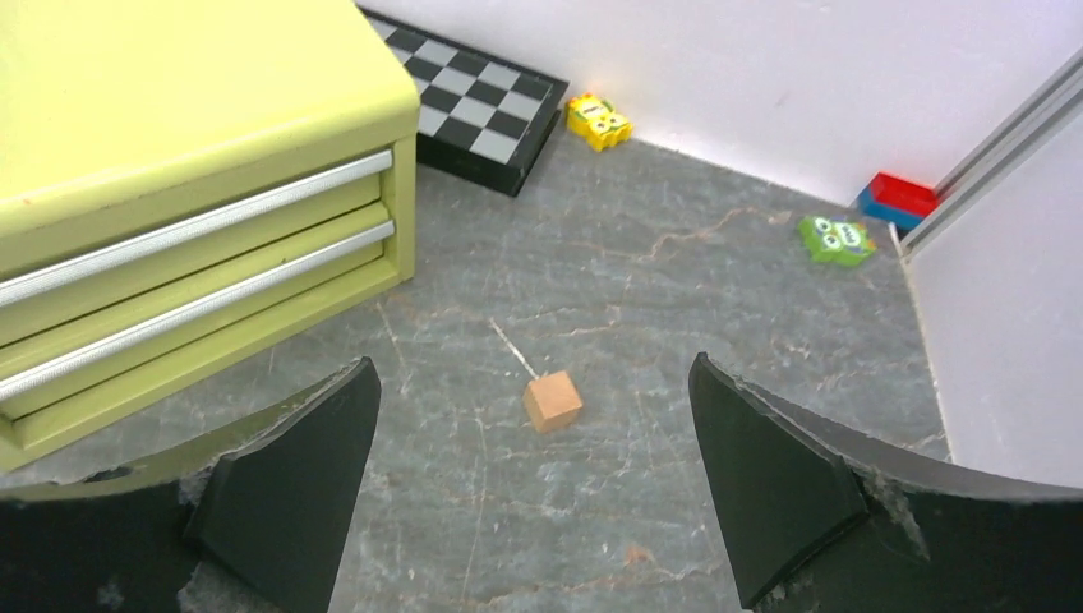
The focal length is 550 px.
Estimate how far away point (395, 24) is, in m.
0.588
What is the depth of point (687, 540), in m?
0.372
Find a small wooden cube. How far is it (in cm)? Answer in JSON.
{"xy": [551, 396], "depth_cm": 38.2}
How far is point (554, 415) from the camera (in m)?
0.374
